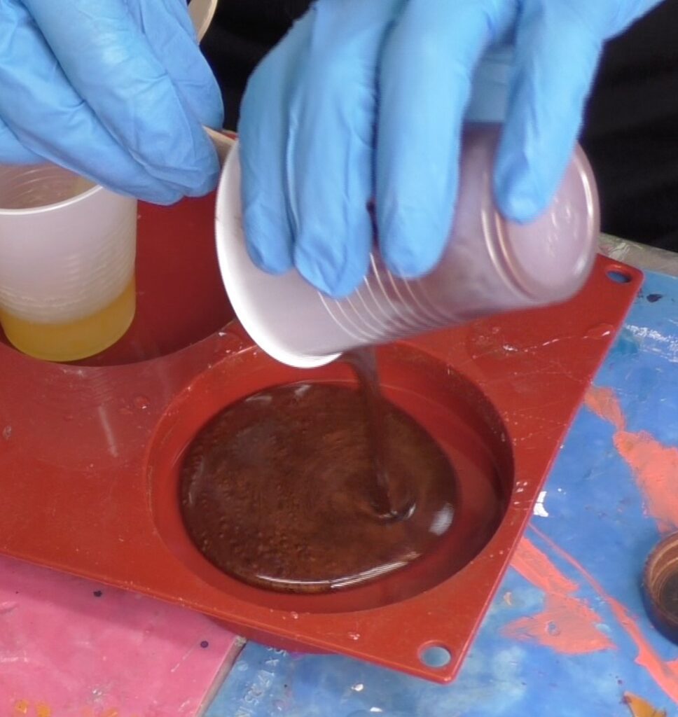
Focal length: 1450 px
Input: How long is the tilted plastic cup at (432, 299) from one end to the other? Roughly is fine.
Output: 0.09 metres
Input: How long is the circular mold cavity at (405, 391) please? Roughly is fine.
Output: 0.12 metres
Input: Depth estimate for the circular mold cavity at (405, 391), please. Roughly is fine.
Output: 0.48 metres
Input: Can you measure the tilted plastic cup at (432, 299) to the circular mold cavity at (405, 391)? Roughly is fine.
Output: 0.14 metres
